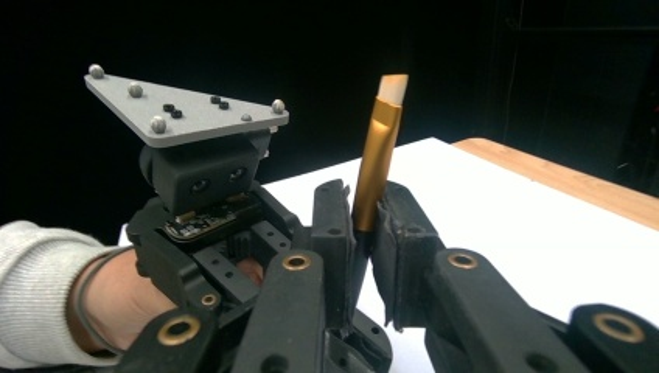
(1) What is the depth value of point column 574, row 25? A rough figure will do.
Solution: Looks like 115 centimetres.
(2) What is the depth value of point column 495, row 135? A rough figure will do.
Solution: Looks like 143 centimetres.
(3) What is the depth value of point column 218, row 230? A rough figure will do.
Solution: Looks like 16 centimetres.
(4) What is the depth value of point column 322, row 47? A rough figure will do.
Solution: Looks like 106 centimetres.
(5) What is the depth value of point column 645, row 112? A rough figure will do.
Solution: Looks like 121 centimetres.
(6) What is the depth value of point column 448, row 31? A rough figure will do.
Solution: Looks like 128 centimetres.
